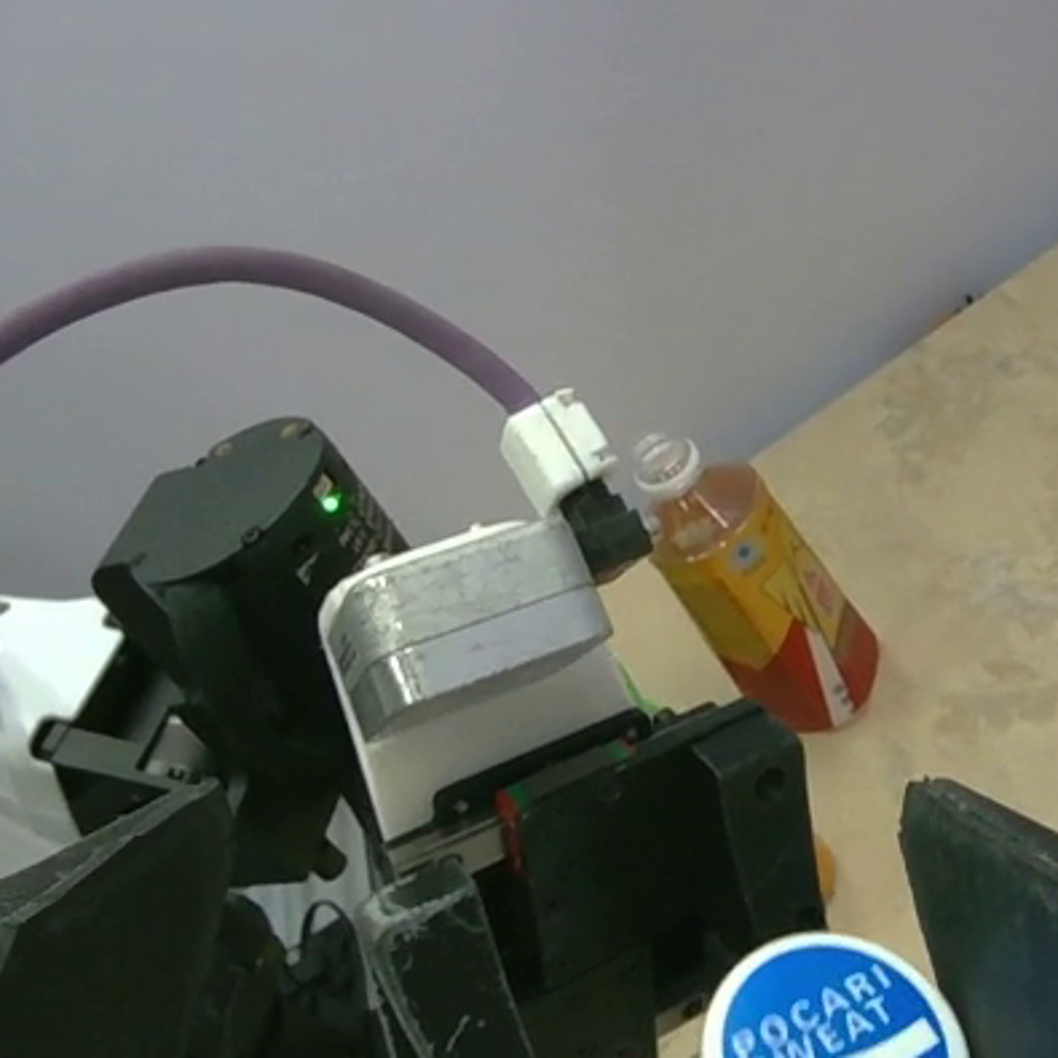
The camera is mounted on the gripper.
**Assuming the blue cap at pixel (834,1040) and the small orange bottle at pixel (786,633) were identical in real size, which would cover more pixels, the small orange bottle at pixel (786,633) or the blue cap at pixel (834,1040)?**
the blue cap

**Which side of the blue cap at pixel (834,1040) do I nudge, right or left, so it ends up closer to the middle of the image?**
right

